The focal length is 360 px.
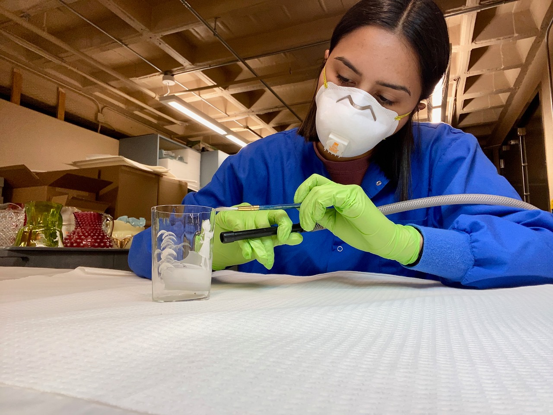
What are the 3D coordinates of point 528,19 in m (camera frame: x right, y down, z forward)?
(2.19, -1.63, 3.14)

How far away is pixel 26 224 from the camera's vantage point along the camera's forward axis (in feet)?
4.68

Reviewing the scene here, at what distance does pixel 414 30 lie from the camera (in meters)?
0.92

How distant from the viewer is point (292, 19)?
3215mm

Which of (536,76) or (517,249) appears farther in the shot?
(536,76)

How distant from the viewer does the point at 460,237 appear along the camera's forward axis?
747mm

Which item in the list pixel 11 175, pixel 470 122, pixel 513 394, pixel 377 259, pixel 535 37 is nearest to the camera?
pixel 513 394

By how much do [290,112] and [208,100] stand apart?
115 centimetres

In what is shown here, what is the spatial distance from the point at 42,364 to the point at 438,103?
3.83 m

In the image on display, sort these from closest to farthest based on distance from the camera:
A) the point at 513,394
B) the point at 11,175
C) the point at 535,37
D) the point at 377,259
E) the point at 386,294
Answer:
the point at 513,394 → the point at 386,294 → the point at 377,259 → the point at 11,175 → the point at 535,37

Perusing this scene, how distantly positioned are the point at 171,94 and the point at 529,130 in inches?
172

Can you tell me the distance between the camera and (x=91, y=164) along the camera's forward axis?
10.6 ft

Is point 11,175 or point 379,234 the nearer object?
point 379,234

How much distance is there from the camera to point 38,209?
1.37 metres

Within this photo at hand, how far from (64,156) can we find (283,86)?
2.67 m

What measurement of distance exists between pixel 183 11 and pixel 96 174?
1571 mm

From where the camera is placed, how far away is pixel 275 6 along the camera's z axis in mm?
3016

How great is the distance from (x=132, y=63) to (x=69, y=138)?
1.18 meters

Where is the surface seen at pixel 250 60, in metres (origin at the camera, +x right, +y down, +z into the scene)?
(-0.27, -1.52, 3.73)

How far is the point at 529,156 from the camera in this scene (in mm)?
4465

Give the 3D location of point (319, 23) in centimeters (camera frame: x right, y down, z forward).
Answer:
(37, -161, 317)

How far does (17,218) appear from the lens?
147 centimetres

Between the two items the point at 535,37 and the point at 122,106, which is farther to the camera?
the point at 122,106
